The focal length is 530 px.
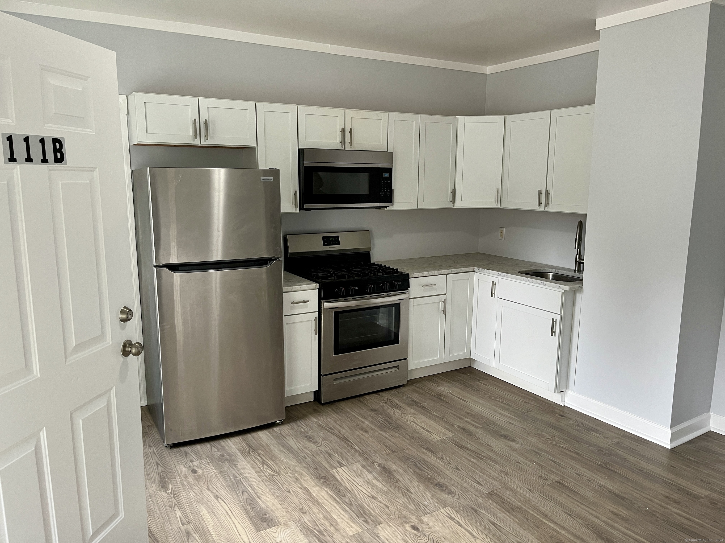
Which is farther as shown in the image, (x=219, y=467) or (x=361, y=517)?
(x=219, y=467)

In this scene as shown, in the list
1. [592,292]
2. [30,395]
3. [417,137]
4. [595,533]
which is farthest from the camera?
[417,137]

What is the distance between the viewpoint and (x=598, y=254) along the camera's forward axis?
342 cm

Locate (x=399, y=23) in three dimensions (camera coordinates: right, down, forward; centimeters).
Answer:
(24, -162, 345)

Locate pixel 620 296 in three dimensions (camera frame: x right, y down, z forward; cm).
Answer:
(161, 15, 331)

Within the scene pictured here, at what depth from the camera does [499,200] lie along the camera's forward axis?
4336mm

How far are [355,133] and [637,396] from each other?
8.42ft

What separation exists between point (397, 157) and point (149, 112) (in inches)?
70.4

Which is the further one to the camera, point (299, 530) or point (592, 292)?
point (592, 292)

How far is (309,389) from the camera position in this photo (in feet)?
12.0

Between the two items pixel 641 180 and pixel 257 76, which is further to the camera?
pixel 257 76

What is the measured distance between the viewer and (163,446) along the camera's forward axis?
10.2 feet

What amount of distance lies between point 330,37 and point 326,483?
117 inches

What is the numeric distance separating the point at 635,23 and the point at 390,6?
4.72 ft

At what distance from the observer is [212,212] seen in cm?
297

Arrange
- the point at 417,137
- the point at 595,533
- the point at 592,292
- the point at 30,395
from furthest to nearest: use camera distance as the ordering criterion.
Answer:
the point at 417,137
the point at 592,292
the point at 595,533
the point at 30,395

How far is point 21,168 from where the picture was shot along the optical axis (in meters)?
1.47

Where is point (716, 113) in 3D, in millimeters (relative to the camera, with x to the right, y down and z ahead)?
(1959, -873, 2928)

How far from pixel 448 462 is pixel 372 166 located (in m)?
2.12

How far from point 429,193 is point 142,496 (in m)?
3.00

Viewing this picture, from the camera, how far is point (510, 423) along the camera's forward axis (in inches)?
135

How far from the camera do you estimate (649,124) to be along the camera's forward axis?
3080mm

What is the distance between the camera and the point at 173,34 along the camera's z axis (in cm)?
346
